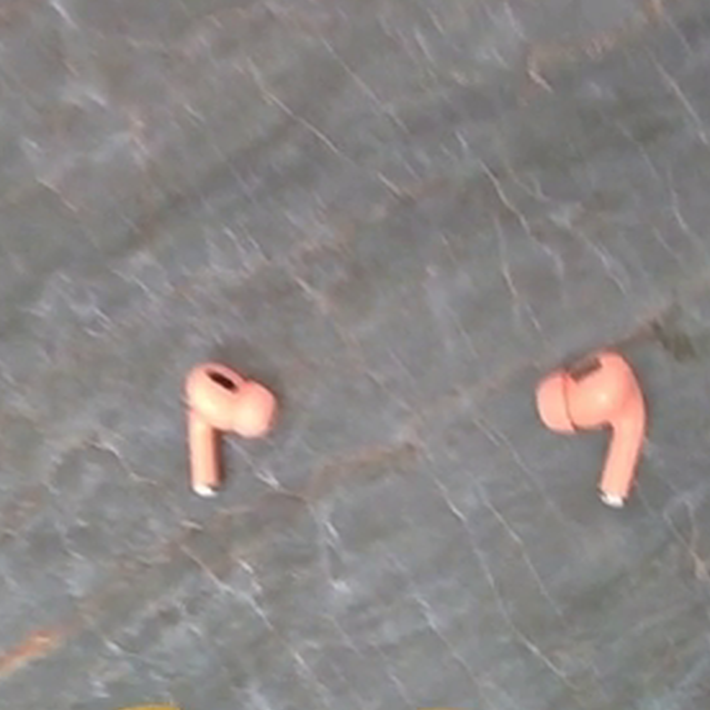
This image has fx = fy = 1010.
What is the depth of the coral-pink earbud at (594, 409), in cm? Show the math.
Real span ≈ 2.9 cm
Edges: (573, 366), (631, 483)
Apparent span = √((631 − 573)² + (483 − 366)²) = 131 px
Distance = focal length × real span ÷ apparent span = 1010 × 2.9 ÷ 131 = 22.4 cm
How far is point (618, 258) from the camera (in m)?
0.231
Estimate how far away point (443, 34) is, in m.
0.251
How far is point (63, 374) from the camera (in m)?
0.278
